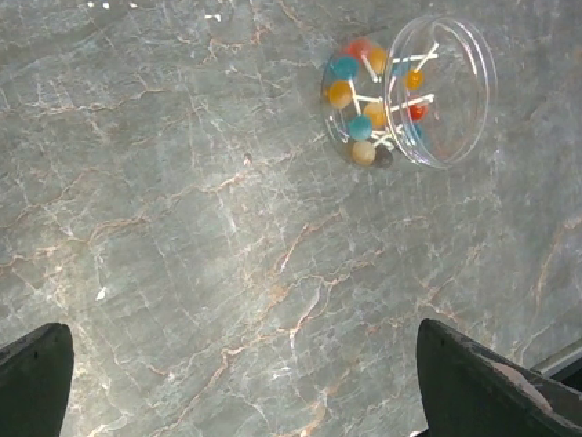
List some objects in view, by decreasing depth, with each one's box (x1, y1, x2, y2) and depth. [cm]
translucent plastic container: [321, 17, 496, 168], 40.1 cm
colorful lollipop: [350, 141, 377, 167], 36.1 cm
colorful lollipop: [348, 114, 374, 141], 35.3 cm
colorful lollipop: [327, 80, 353, 109], 34.7 cm
colorful lollipop: [330, 55, 359, 80], 34.5 cm

